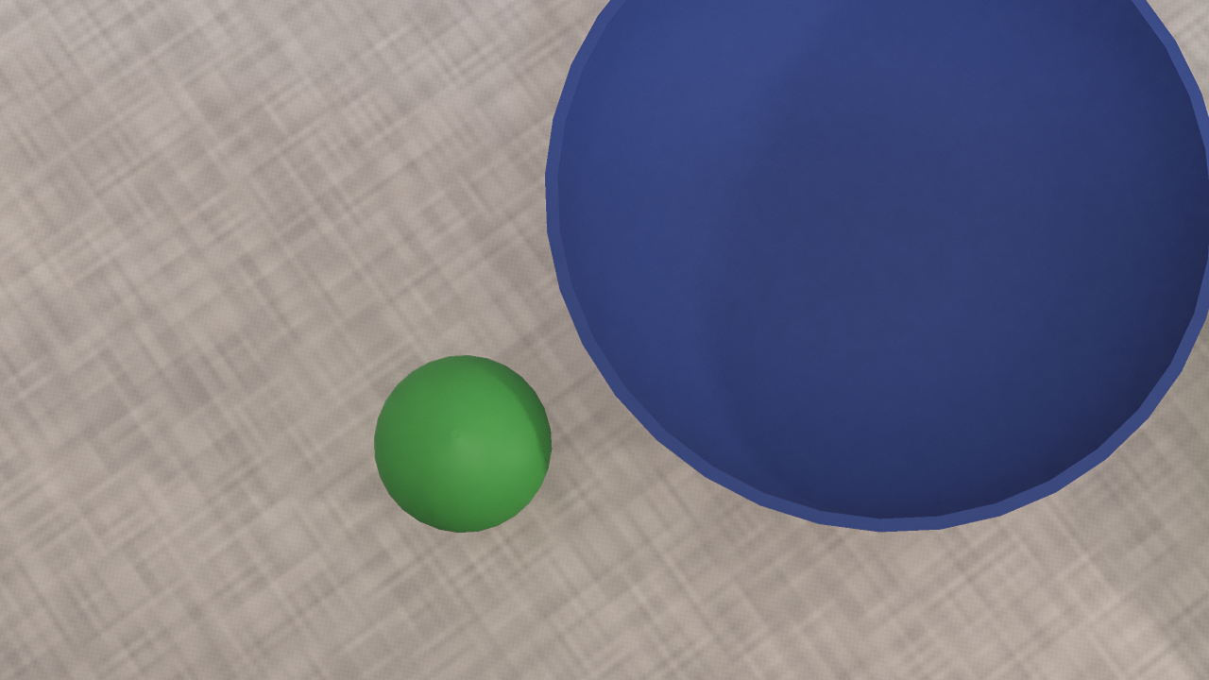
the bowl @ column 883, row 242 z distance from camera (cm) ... 39.8
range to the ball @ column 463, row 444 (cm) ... 35.0
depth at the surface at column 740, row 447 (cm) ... 36.9
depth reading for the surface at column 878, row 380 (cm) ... 39.1
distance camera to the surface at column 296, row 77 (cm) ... 40.8
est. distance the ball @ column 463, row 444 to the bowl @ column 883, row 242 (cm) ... 12.5
